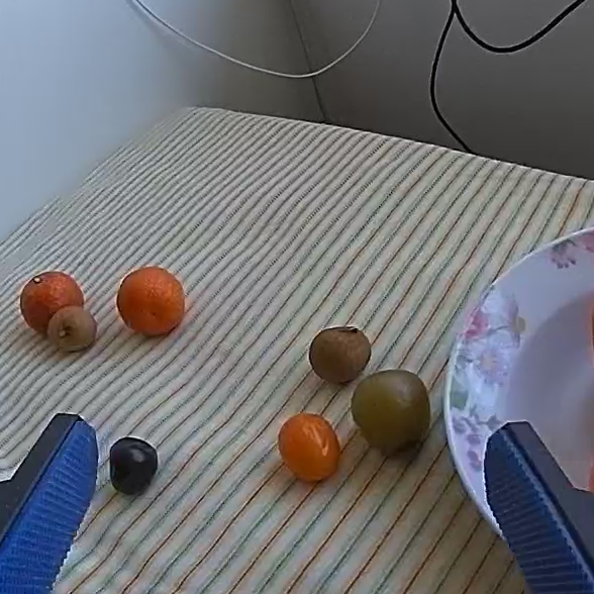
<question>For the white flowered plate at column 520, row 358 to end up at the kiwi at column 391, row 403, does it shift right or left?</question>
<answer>left</answer>
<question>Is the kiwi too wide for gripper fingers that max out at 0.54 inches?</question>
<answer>yep</answer>
